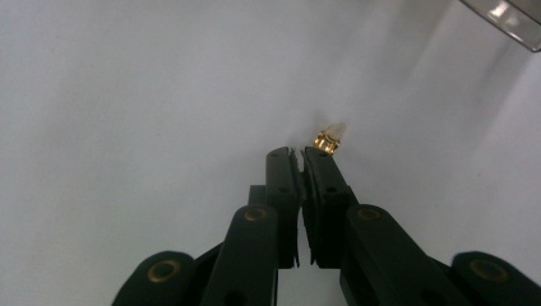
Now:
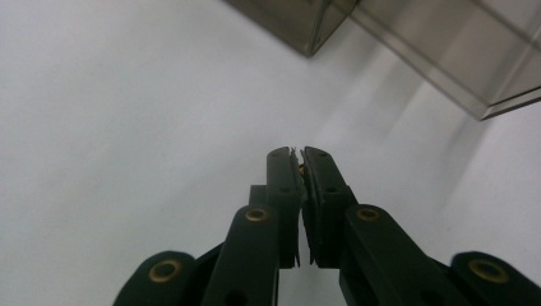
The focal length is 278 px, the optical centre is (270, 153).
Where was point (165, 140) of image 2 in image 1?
[153, 119]
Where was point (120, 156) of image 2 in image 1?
[110, 143]
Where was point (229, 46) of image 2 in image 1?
out of view
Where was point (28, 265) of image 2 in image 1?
[55, 261]
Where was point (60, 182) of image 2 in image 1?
[57, 180]
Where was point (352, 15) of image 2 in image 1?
out of view
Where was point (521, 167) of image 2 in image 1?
out of view
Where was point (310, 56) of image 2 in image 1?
out of view
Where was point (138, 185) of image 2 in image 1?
[137, 172]
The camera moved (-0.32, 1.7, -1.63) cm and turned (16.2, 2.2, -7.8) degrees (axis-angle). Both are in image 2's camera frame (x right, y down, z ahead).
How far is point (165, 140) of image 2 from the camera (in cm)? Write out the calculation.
Same point in image 1: (153, 119)
Lens distortion: small
With the camera's turn undone = (153, 119) rotated by (-16.2, -2.2, 7.8) degrees = (141, 181)
Disparity in y = 181 - 140 = 41 px
Pixels from centre = 181 - 153 = 28 px
Depth = (focal length × move down - pixels from centre × move ahead) / disparity = (278 × 1.7 - 28 × (-1.63)) / 41 = (472.6 - (-45.64)) / 41 = 518.24 / 41 = 12.6 cm
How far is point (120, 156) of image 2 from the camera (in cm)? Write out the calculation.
Same point in image 1: (110, 143)
Lens distortion: small
With the camera's turn undone = (110, 143) rotated by (-16.2, -2.2, 7.8) degrees = (90, 200)
Disparity in y = 200 - 156 = 44 px
Pixels from centre = 200 - 153 = 47 px
Depth = (focal length × move down - pixels from centre × move ahead) / disparity = (278 × 1.7 - 47 × (-1.63)) / 44 = (472.6 - (-76.61)) / 44 = 549.21 / 44 = 12.5 cm
